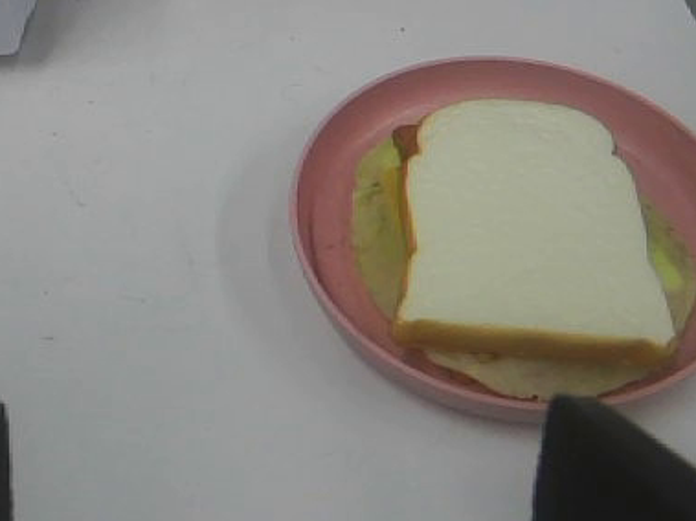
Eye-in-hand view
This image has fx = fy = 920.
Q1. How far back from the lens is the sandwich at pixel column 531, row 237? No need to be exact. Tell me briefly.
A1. 391 millimetres, roughly.

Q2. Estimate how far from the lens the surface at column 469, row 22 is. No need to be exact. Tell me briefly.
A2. Approximately 565 millimetres.

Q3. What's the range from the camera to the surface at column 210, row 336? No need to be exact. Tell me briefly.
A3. Around 413 millimetres.

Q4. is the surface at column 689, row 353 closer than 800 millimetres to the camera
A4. yes

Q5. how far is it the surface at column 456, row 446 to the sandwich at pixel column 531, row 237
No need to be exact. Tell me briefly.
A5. Roughly 92 millimetres in a straight line.

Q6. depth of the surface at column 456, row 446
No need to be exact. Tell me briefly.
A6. Roughly 386 millimetres from the viewpoint.

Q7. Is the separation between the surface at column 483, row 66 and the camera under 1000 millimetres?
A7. yes

